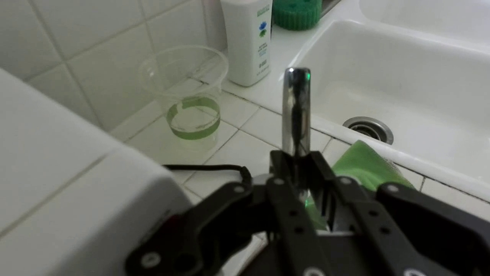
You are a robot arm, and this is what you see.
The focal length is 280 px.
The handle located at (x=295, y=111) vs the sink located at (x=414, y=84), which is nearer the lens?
the handle
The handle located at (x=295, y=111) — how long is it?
2.1 inches
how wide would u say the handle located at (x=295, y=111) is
0.6 inches
